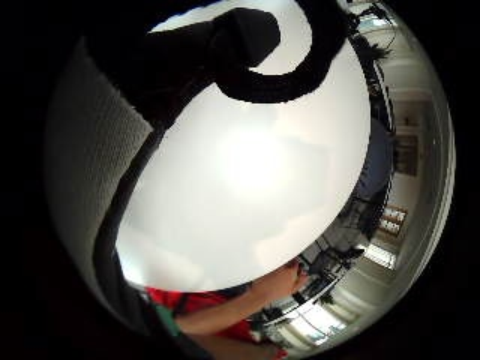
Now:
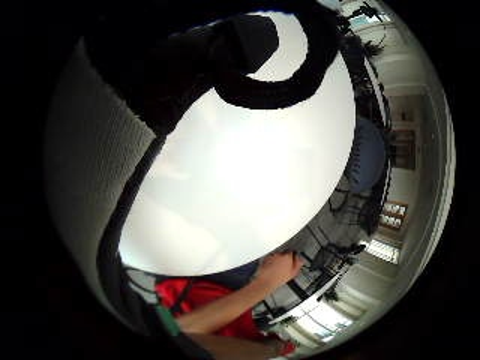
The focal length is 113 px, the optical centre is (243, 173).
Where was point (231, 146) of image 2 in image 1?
[236, 126]
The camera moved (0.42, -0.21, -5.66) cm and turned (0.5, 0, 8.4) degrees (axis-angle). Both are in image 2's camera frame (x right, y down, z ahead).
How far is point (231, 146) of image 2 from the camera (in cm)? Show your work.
In image 1: (236, 126)
Lens distortion: small
Without the rotation = (236, 126) rotated by (-0.5, 0, -8.4) degrees = (229, 129)
Parallax in y = 129 - 146 = -17 px
Pixels from centre = 129 - 173 = -44 px
Depth = (focal length * move down - pixels from centre * move ahead) / parallax = (113 * (-0.21) - (-44) * (-5.66)) / (-17) = (-23.73 - 249.04) / (-17) = -272.77 / (-17) = 16.0 cm
